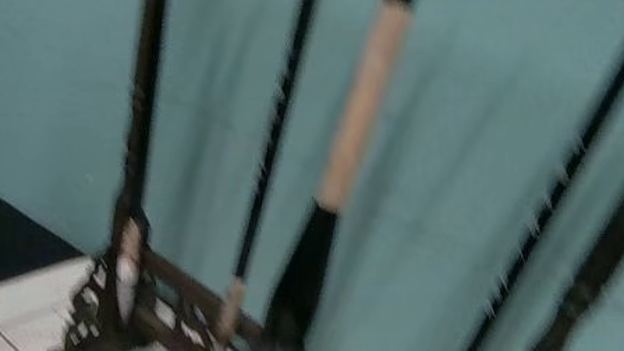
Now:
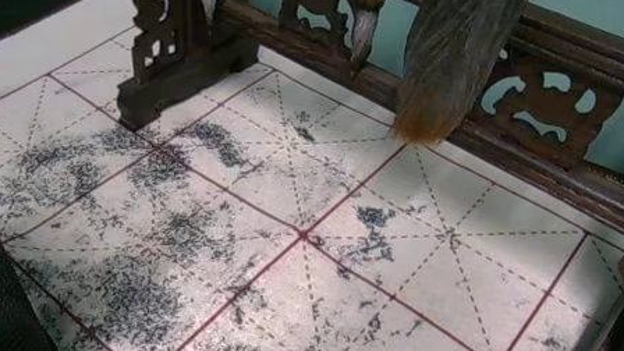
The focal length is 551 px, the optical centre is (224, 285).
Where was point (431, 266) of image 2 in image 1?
out of view
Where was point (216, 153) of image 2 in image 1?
out of view
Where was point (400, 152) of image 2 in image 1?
out of view
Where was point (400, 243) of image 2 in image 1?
out of view
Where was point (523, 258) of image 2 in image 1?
out of view
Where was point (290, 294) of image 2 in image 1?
out of view
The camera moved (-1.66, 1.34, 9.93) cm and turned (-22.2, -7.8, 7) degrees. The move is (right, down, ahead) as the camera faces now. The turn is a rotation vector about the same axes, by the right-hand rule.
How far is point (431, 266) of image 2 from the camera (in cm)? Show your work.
Match in image 1: out of view, so can't triangulate
Depth by eye ≈ 25.1 cm
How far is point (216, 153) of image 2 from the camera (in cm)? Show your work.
Match in image 1: out of view, so can't triangulate
Depth by eye ≈ 29.5 cm
